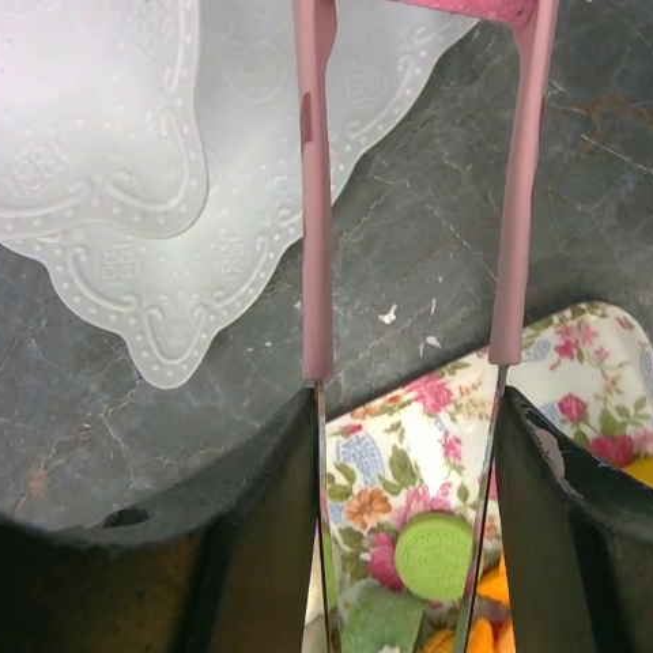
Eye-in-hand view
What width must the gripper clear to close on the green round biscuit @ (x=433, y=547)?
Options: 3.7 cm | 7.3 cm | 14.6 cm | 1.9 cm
3.7 cm
